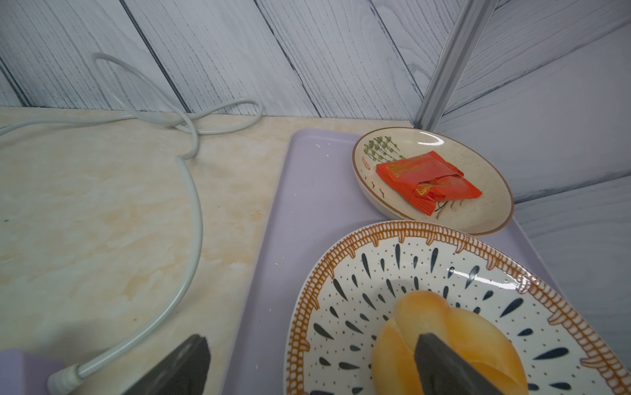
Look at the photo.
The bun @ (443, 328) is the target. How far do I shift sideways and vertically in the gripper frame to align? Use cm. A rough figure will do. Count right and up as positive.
(8, -3)
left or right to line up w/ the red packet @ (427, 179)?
right
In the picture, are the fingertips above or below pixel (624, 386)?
Above
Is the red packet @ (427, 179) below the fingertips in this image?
No
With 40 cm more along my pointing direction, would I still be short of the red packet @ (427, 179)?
No
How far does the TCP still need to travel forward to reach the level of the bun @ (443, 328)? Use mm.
24
